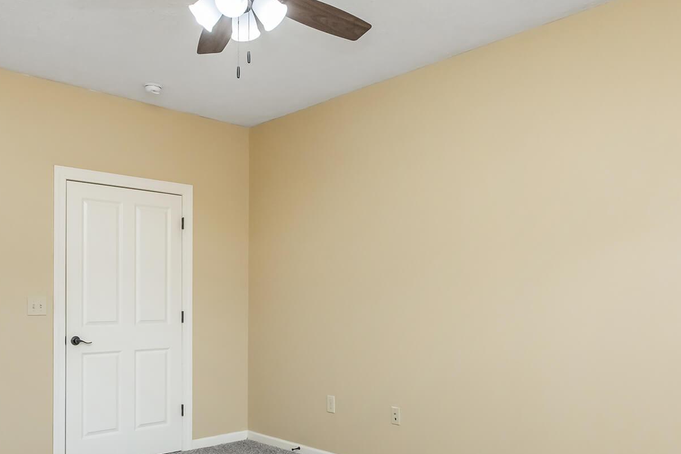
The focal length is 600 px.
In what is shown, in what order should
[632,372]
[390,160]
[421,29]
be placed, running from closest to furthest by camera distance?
[632,372]
[421,29]
[390,160]

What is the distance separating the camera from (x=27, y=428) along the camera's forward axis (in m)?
3.72

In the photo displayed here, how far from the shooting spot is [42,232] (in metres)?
3.94

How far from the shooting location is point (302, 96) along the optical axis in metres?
4.44

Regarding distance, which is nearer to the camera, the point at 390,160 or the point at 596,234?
the point at 596,234

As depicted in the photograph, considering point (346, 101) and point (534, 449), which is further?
point (346, 101)

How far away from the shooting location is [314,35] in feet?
11.2

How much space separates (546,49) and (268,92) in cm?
185

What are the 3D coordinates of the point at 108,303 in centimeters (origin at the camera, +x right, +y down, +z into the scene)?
(-166, 56, 422)

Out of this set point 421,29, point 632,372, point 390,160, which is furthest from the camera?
point 390,160

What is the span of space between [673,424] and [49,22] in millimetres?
3653

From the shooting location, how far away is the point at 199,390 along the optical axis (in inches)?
181

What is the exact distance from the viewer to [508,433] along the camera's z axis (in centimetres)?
329

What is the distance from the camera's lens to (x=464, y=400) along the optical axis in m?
3.51

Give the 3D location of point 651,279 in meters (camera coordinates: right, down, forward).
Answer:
(1.45, 0.26, 2.88)

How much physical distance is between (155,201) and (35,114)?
985 millimetres

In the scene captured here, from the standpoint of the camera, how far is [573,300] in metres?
3.12

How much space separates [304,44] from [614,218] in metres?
1.90

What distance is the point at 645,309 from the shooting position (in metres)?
2.88

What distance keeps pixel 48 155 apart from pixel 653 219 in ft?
11.8

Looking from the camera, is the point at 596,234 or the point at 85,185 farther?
the point at 85,185

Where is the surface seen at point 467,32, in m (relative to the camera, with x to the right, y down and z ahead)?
(0.69, -1.04, 3.48)

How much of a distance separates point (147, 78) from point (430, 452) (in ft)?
9.83
